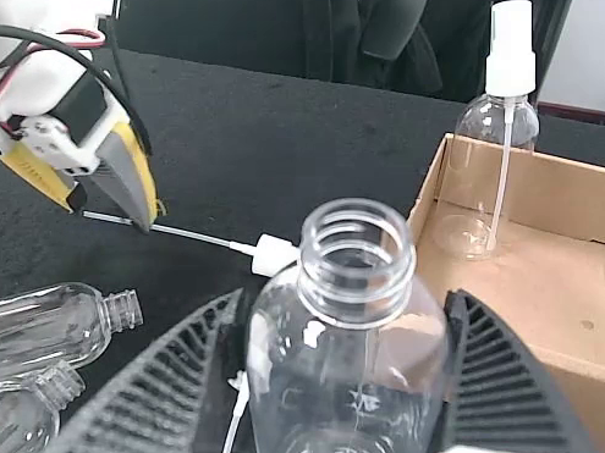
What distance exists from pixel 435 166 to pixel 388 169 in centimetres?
8.1

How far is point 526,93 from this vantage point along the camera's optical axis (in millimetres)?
274

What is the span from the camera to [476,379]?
0.322ft

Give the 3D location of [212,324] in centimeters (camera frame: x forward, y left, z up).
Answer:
(11.7, 1.9, -2.0)

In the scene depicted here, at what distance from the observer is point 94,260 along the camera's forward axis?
0.338 metres

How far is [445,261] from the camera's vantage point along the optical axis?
334 millimetres

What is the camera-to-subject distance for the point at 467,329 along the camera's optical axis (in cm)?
11.3

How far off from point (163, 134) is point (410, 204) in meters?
0.199

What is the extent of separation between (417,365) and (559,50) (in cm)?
176.0

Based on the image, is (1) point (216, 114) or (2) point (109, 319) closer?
(2) point (109, 319)

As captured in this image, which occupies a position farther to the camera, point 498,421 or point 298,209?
point 298,209

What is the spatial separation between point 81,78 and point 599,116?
1.712 meters

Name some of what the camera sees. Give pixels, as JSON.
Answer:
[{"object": "open bottle", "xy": [355, 246]}]

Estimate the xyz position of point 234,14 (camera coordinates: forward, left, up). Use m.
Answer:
(0.740, 0.092, 0.286)

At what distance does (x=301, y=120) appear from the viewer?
448 millimetres

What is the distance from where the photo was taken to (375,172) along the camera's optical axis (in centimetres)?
39.8

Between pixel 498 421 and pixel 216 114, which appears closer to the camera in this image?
pixel 498 421

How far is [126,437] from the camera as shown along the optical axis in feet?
0.280
